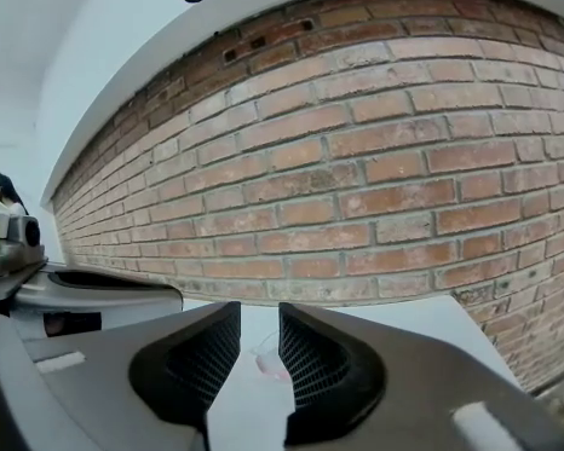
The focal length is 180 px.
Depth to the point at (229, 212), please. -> 40.8cm.
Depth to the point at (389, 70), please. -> 25.2cm.
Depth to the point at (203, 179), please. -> 40.8cm.
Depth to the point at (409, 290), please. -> 33.2cm.
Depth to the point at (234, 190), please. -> 39.2cm.
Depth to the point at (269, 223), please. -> 38.6cm.
